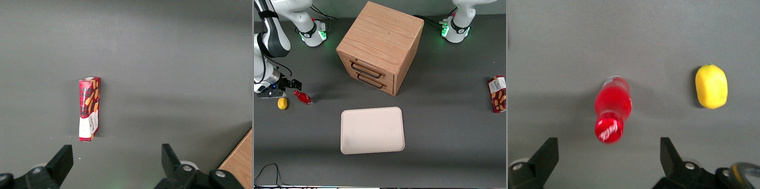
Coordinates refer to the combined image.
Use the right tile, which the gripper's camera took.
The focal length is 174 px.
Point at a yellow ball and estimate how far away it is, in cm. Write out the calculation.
Location: (711, 86)
Endpoints: (707, 64), (715, 108)
Size in the image = sqrt((715 - 707)**2 + (108 - 64)**2) = 45 px
Real size ~ 8.1 cm
Depth = focal length * real size / size in the image = 174 * 8.1 / 45 = 31.3 cm
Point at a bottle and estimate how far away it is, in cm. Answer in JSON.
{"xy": [612, 106], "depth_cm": 19.5}
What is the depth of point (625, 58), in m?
0.335
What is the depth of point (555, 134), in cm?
36.4
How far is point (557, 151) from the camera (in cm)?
14.1
